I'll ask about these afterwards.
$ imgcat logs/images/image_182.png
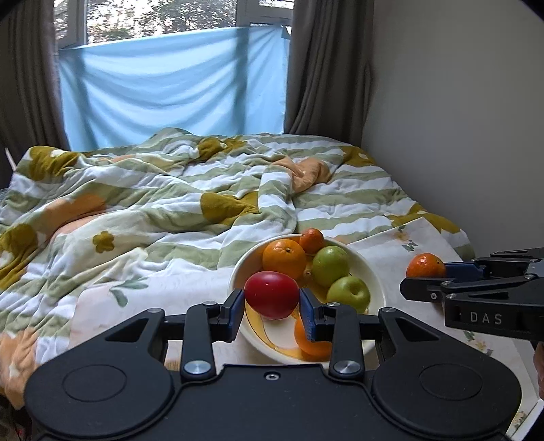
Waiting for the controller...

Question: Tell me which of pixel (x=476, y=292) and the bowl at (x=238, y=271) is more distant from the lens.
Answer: The bowl at (x=238, y=271)

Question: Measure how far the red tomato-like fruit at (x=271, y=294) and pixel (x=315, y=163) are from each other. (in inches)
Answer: 34.2 inches

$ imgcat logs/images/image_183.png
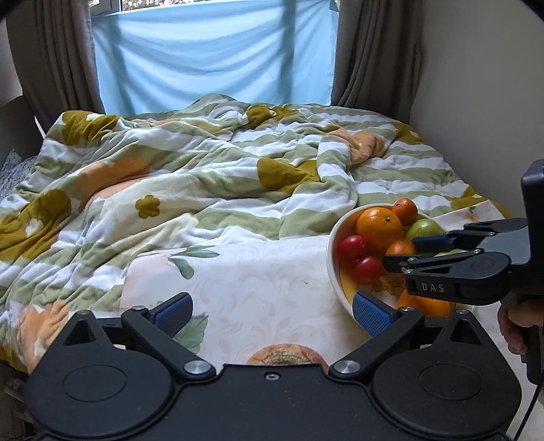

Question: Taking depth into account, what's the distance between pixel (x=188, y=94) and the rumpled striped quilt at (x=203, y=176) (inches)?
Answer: 34.2 inches

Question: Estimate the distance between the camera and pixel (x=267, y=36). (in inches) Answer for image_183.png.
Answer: 39.9 inches

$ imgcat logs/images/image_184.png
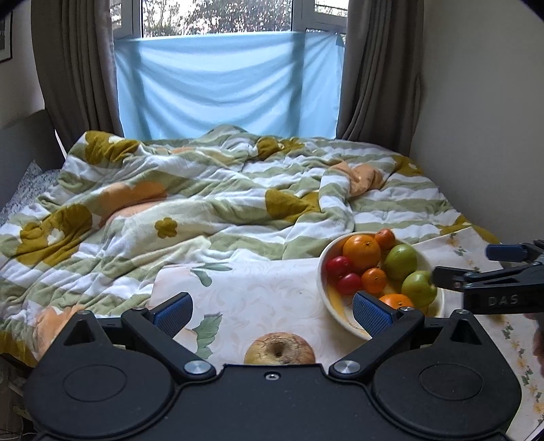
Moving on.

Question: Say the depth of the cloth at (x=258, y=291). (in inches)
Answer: 13.6 inches

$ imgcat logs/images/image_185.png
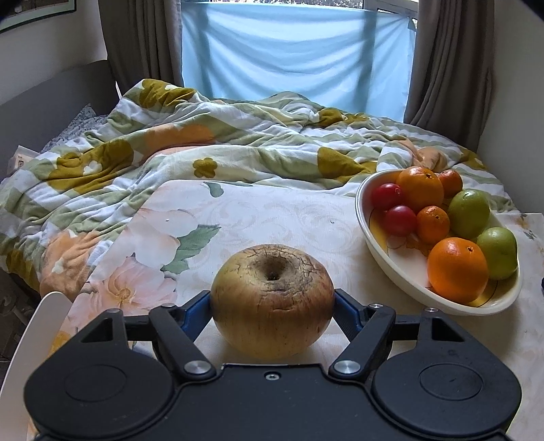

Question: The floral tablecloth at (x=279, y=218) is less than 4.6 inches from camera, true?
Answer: No

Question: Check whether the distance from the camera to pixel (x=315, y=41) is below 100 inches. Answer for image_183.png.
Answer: Yes

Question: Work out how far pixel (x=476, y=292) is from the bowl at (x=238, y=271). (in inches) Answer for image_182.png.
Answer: 10.2 inches

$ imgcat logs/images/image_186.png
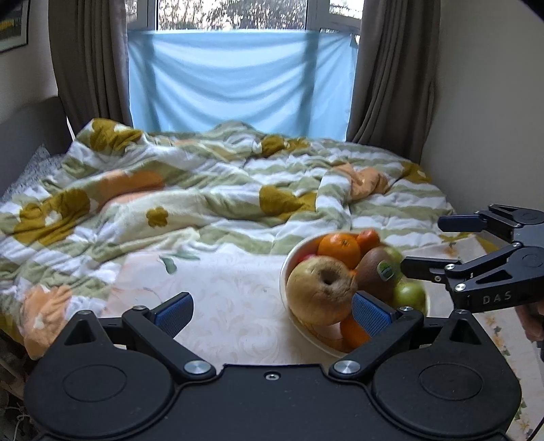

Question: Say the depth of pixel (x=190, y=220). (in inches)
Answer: 26.6 inches

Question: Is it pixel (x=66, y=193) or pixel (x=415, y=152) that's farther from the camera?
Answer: Pixel (x=415, y=152)

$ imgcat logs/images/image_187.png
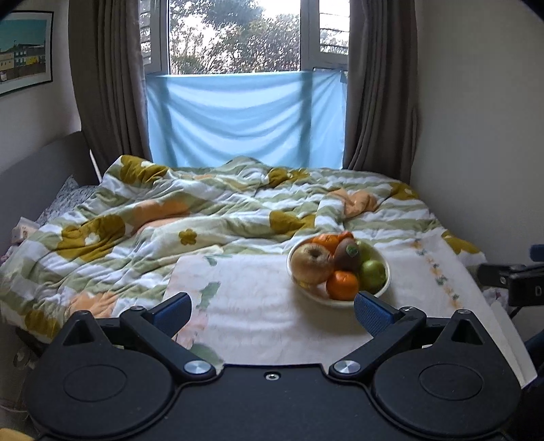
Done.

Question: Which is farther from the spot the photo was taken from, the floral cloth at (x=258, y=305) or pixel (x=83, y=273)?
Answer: Pixel (x=83, y=273)

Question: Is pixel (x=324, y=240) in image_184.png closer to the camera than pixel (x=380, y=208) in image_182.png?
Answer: Yes

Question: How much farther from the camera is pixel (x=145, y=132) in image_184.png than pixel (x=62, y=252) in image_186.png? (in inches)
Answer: 29.3 inches

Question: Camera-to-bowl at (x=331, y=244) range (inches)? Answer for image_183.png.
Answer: 10.4 inches

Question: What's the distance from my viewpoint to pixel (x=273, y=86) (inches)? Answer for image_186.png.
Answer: 48.9 inches

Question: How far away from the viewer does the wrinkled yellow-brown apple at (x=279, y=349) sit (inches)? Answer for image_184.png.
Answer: 9.0 inches

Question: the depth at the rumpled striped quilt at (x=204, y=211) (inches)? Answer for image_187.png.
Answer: 39.9 inches

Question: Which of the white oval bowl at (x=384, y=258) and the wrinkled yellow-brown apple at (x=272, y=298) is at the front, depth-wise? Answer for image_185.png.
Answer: The wrinkled yellow-brown apple

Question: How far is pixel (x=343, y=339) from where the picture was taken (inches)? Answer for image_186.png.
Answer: 9.6 inches

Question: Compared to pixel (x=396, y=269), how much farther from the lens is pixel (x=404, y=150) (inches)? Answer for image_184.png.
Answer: 38.5 inches

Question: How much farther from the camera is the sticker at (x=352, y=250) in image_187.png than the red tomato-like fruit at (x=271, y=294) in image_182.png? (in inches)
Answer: 11.3 inches

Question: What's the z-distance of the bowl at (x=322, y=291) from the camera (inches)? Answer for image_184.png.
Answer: 12.0 inches

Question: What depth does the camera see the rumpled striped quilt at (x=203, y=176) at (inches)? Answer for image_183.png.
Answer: 24.9 inches

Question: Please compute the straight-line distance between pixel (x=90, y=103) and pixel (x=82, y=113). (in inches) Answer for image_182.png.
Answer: 3.0 inches

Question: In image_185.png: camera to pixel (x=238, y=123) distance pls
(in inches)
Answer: 30.5 inches

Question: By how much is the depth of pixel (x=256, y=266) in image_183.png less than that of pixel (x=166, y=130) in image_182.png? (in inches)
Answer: 32.0 inches

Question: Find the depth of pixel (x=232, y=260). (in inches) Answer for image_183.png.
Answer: 11.5 inches

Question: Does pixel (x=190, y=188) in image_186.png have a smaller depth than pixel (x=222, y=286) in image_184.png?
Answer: No

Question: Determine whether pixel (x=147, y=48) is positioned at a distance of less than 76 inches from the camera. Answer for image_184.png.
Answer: Yes

